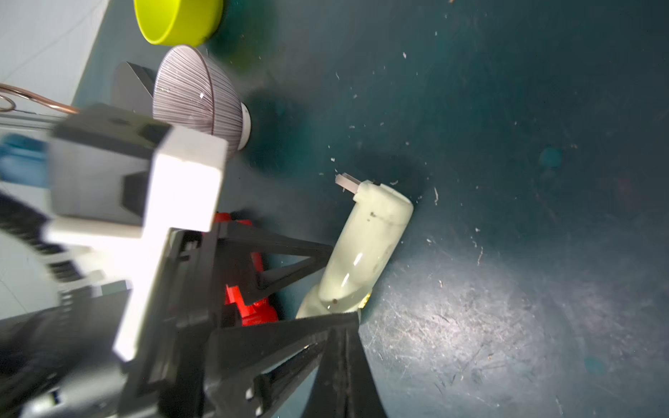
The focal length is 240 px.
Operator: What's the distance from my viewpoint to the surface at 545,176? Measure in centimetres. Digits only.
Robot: 12.9
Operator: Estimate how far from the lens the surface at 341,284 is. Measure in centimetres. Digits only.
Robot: 17.1
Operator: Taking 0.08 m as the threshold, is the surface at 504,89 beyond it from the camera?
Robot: Yes.
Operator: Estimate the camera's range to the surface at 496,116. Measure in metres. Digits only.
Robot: 0.139
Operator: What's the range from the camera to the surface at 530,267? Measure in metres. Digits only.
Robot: 0.136
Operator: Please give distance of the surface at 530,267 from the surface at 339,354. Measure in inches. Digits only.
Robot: 4.9
